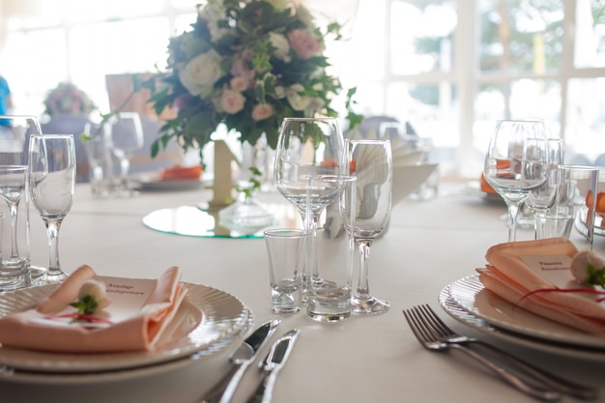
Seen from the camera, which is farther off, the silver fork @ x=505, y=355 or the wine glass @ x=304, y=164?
wine glass

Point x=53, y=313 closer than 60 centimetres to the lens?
no

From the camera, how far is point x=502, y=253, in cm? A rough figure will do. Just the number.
94

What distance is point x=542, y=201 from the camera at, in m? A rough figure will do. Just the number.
1.28

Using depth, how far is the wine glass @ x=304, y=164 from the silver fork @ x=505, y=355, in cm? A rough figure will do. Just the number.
36

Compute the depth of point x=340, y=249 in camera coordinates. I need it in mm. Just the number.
946

